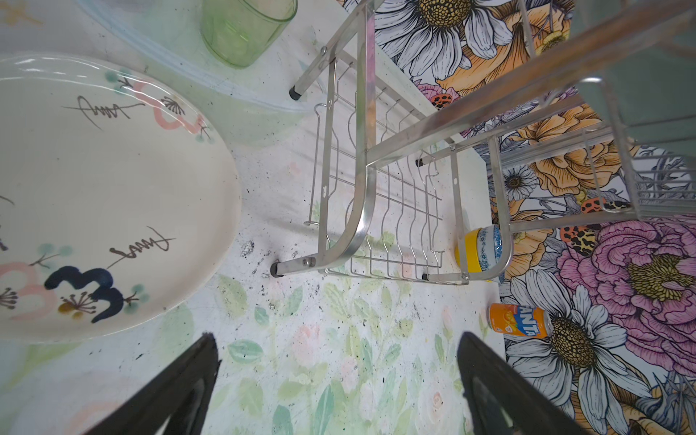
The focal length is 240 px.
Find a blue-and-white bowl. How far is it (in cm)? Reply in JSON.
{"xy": [482, 247], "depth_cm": 50.2}
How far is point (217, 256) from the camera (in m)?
0.223
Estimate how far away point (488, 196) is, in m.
0.801
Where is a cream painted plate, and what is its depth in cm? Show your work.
Location: (112, 189)
Edge pixels: (120, 66), (120, 330)
Apparent size = 330 - 66 = 264 px
Real size ≈ 19.6 cm
Depth = focal length · real size / apparent size = 240 · 19.6 / 264 = 17.8 cm
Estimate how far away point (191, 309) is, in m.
0.222
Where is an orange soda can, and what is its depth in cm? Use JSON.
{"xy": [519, 320], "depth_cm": 56.0}
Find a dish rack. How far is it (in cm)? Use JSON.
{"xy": [363, 150], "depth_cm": 18.4}
